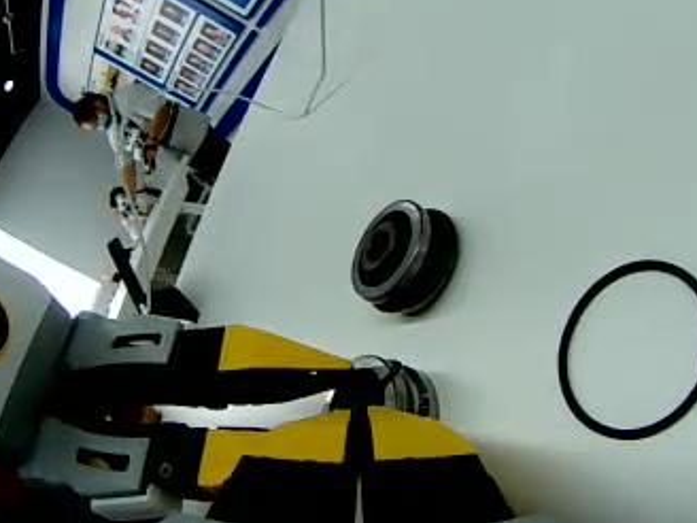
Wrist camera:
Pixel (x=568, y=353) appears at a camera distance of 0.107 m.
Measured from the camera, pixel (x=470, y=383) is 0.132 m away.
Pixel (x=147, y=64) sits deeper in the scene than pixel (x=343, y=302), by 2.850 m.
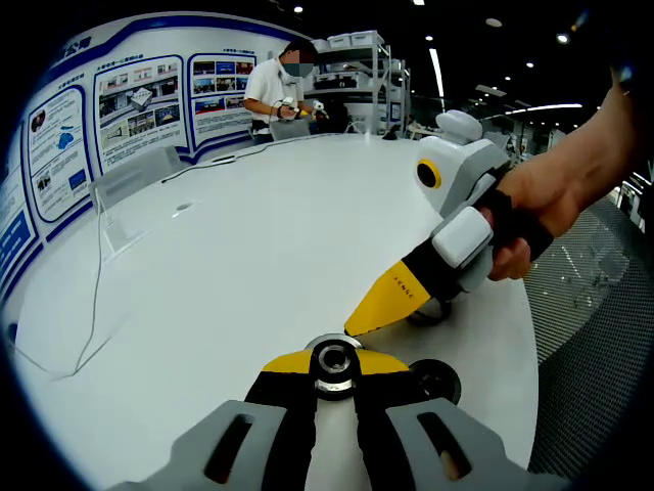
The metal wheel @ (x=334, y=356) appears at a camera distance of 0.121 m.
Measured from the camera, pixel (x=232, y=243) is 0.259 m away.
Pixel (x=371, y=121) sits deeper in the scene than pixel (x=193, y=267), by 2.015 m.
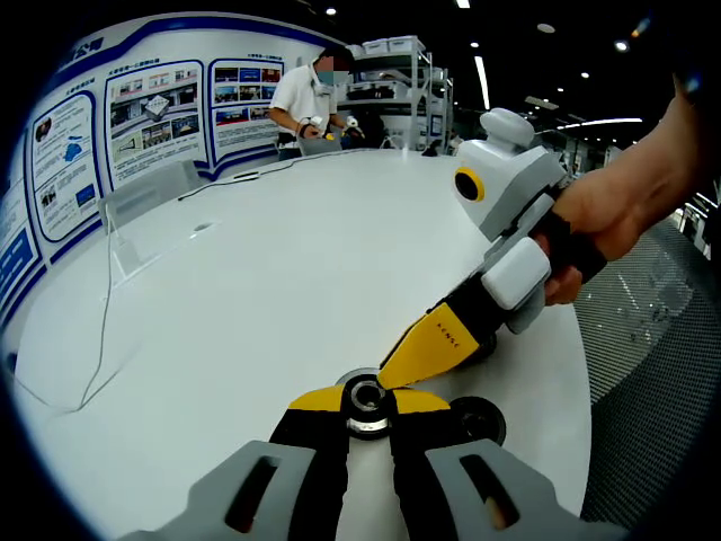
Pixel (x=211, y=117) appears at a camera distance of 1.456 m.
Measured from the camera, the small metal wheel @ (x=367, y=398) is 0.123 m away.
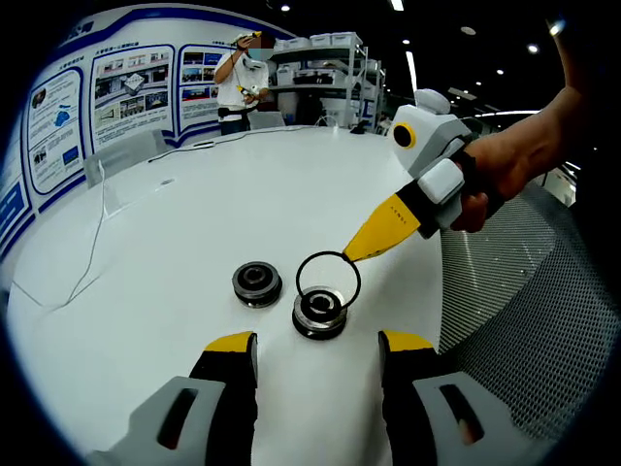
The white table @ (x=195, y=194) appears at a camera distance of 0.350 m.
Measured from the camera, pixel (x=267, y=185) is 0.386 m away.
